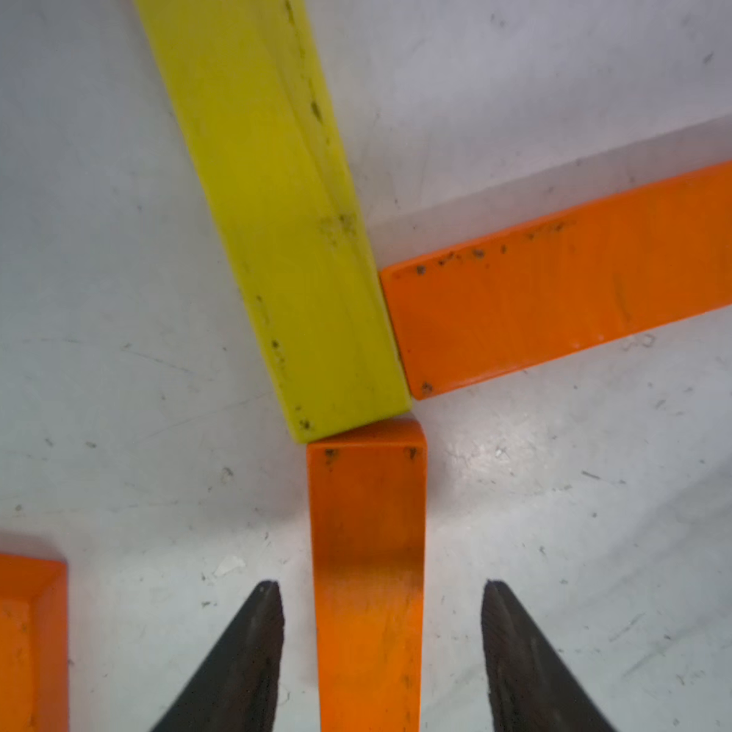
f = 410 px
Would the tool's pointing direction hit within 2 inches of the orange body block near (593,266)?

No.

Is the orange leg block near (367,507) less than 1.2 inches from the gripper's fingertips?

Yes.

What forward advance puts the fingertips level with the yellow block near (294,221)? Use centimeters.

About 2.2 centimeters.

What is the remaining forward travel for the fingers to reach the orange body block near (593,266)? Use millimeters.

About 24 millimeters.

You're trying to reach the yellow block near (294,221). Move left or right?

Left.

